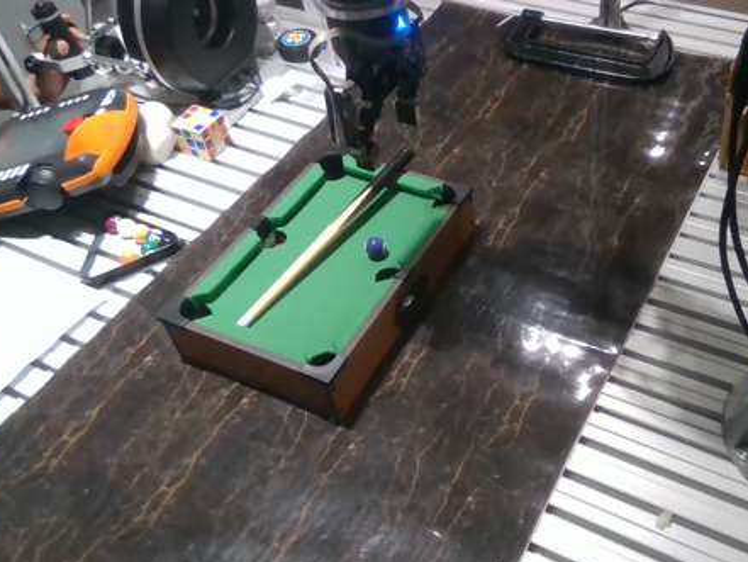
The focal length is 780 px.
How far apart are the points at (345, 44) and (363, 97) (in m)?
0.060
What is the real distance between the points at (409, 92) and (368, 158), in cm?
9.4
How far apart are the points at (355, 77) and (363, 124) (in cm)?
4.6
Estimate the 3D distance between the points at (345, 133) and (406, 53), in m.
0.125
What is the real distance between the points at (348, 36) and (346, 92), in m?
0.049
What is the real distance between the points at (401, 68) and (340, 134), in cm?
9.2
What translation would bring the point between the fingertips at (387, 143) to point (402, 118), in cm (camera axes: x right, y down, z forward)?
1.4, -3.3, 2.4
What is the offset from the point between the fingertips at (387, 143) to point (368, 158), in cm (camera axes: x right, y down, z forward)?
-1.3, 2.4, -4.2
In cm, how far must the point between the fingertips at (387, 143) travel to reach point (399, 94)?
5.5
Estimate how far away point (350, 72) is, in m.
0.738
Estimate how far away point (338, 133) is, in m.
0.759
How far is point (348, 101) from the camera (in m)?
0.725
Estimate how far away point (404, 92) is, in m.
0.835
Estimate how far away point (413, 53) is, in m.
0.813
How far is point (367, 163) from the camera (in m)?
0.800
